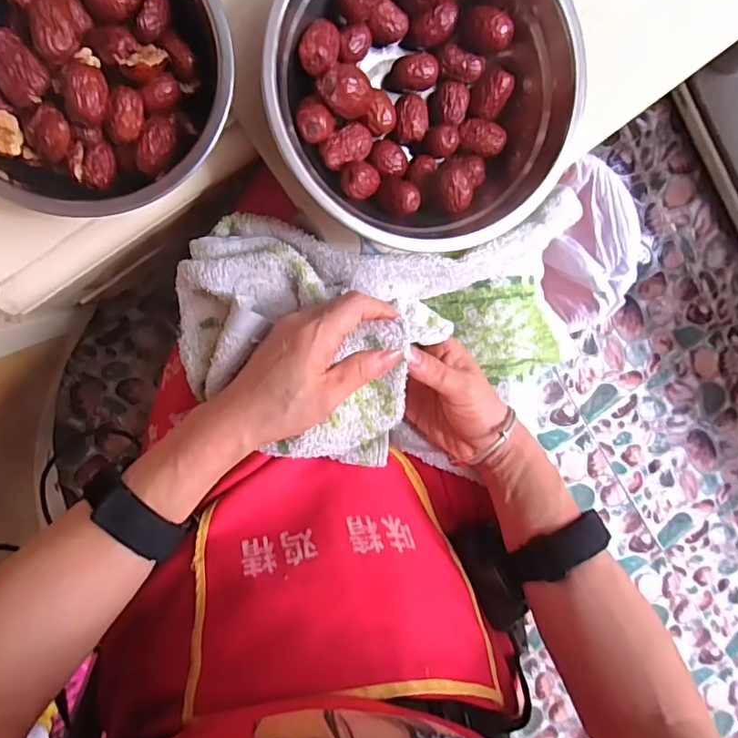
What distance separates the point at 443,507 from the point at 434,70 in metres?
0.32

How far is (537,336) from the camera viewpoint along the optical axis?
1.364ft

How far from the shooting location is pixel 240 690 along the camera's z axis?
0.958 feet

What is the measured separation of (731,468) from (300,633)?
101.2 cm

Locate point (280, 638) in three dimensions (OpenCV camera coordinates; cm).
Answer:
(-5.3, 15.4, 30.5)

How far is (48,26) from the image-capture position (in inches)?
9.80

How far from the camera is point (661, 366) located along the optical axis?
953 mm

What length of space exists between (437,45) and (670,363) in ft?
2.66

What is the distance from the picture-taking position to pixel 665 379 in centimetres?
96.0

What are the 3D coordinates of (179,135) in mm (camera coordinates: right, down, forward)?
(-118, -144, 296)

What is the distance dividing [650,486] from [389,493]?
785 millimetres

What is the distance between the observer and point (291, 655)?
0.988 ft

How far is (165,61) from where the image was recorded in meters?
0.28

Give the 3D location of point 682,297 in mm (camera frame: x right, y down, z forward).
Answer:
(531, -128, 934)

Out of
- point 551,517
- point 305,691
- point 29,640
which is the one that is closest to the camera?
point 29,640

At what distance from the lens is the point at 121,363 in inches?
28.06

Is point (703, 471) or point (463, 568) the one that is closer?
point (463, 568)

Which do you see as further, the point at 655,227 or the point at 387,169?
the point at 655,227

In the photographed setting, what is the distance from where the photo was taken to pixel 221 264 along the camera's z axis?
33.2cm

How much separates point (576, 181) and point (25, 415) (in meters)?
0.67

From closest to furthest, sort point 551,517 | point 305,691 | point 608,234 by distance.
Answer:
point 305,691
point 551,517
point 608,234

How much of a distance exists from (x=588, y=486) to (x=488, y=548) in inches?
25.32
